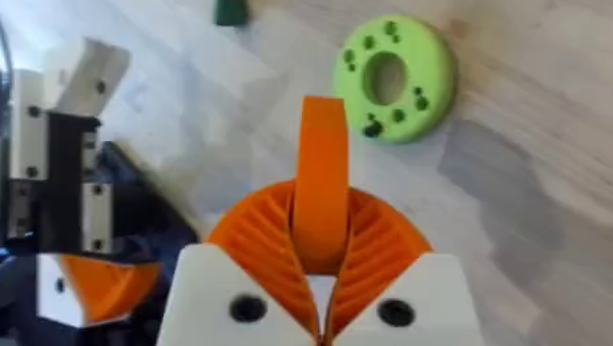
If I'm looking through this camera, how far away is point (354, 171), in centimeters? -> 38.3 centimeters.
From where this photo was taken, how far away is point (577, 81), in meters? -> 0.285 meters.
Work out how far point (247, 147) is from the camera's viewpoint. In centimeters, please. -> 45.4 centimeters.
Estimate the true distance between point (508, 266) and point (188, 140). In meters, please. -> 0.335 meters.
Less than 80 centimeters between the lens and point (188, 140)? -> Yes.
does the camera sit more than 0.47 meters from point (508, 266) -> No.
